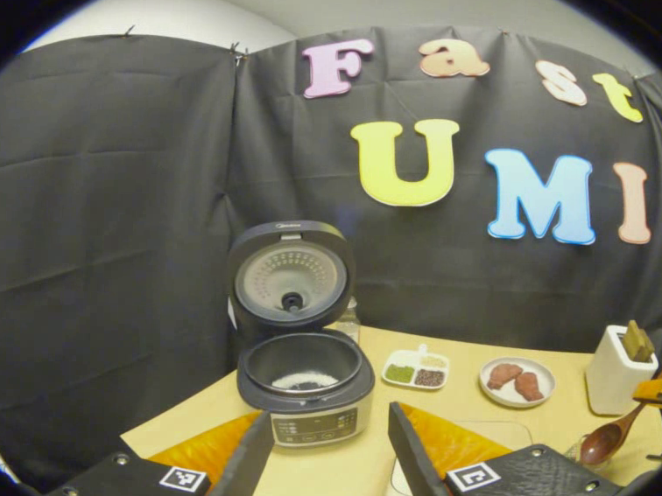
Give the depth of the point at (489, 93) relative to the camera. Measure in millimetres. 687
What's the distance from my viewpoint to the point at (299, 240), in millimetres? 461
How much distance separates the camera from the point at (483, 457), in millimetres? 63
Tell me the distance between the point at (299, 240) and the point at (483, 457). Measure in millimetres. 425
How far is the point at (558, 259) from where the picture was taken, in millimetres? 659
